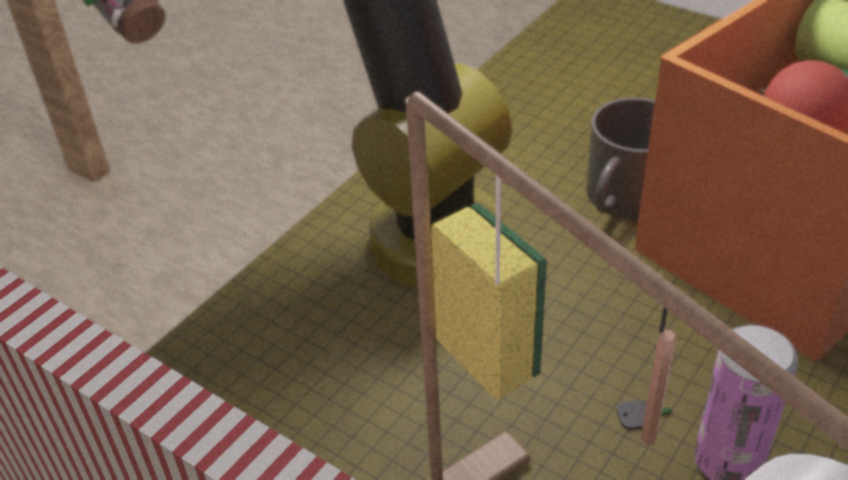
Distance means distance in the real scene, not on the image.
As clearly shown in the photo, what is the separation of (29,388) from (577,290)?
67.7 cm

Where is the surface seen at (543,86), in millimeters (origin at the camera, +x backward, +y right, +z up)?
(-1180, 145, 186)

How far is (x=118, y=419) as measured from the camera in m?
0.266

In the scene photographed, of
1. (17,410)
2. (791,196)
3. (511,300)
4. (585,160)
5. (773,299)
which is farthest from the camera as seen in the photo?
(585,160)

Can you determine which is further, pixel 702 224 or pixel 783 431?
pixel 702 224

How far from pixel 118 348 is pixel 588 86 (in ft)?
3.157

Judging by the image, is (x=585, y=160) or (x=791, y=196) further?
(x=585, y=160)

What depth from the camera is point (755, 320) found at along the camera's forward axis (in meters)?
0.878

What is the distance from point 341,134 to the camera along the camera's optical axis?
218.4cm

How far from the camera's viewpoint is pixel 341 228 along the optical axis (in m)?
1.003

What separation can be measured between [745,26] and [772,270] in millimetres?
220

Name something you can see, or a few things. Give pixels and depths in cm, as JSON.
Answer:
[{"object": "can", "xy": [742, 411], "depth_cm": 69.3}]

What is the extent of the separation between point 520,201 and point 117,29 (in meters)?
0.503

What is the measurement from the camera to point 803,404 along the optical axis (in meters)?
0.350

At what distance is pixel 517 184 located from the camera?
1.476 feet

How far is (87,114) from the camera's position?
78.79 inches

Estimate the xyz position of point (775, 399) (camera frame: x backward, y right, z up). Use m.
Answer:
(-0.682, 0.246, -0.112)

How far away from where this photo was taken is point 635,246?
0.956 m
